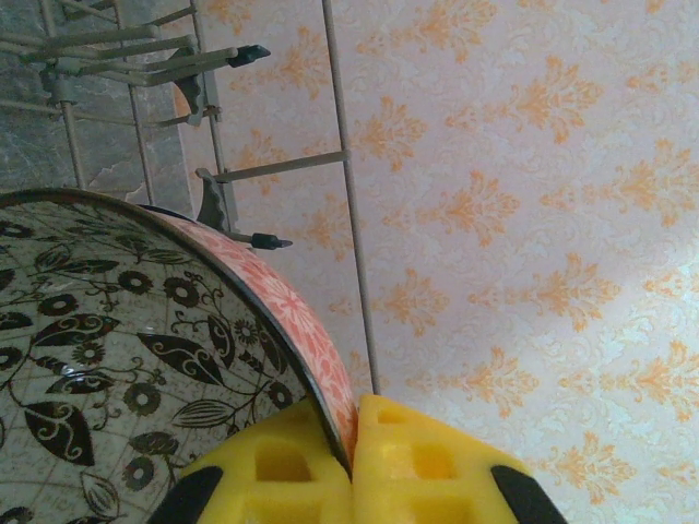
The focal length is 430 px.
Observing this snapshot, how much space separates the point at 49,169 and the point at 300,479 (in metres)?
0.251

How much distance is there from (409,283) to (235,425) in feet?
0.827

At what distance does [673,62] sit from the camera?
279mm

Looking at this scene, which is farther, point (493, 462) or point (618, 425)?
point (618, 425)

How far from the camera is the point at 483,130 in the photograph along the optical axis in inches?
12.77

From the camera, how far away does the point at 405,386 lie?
377mm

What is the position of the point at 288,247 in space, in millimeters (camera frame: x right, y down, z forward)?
(-60, -10, 394)

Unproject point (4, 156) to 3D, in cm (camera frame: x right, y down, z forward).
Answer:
(-18.0, -5.3, 21.8)

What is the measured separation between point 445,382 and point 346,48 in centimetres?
29.1

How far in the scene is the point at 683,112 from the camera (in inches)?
11.08

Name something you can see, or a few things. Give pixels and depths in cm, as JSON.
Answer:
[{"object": "bowl", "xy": [109, 360], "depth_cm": 13.0}]

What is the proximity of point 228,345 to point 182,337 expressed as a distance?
0.016 meters

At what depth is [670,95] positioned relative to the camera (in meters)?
0.282

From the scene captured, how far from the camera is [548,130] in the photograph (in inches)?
12.18

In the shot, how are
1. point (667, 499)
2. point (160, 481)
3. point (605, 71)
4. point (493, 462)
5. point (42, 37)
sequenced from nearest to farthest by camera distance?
point (493, 462) < point (160, 481) < point (42, 37) < point (605, 71) < point (667, 499)

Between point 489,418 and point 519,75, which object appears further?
point 489,418

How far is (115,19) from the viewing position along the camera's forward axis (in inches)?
11.43

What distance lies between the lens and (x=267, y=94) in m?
0.378
